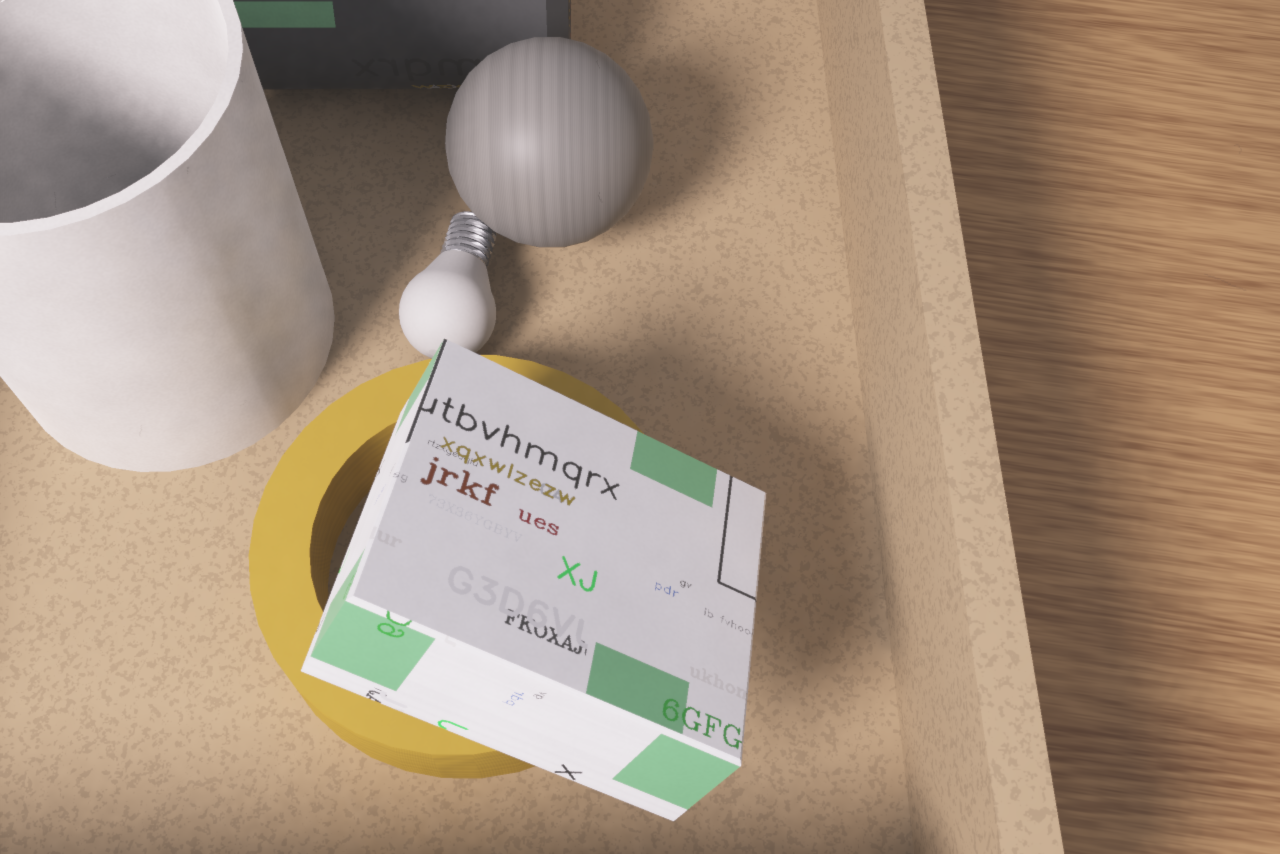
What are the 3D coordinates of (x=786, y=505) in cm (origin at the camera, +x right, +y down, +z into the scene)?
(3.9, 2.1, 35.7)

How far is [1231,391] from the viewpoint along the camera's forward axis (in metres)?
0.380

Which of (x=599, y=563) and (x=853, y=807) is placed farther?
(x=853, y=807)

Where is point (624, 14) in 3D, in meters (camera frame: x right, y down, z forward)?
(-0.005, -0.136, 0.437)

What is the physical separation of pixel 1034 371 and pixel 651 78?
152 mm

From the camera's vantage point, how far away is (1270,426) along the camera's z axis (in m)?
0.375

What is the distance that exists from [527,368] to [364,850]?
125 millimetres

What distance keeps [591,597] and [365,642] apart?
0.149ft

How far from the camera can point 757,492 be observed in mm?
308

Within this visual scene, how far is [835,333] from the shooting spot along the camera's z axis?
0.383 m

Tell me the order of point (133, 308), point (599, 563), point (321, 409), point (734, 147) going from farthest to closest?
1. point (734, 147)
2. point (321, 409)
3. point (133, 308)
4. point (599, 563)

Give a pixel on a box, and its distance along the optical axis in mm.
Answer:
(551, 588), 261 mm

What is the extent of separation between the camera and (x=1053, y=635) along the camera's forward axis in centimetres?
34.5

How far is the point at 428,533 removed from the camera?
25.5 cm

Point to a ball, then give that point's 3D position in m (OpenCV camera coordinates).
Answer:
(549, 142), at (-0.023, -0.072, 0.338)

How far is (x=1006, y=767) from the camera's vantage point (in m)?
0.254

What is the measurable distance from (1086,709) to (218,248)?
9.39 inches

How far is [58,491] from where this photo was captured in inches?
13.96

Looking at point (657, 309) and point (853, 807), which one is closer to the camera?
point (853, 807)
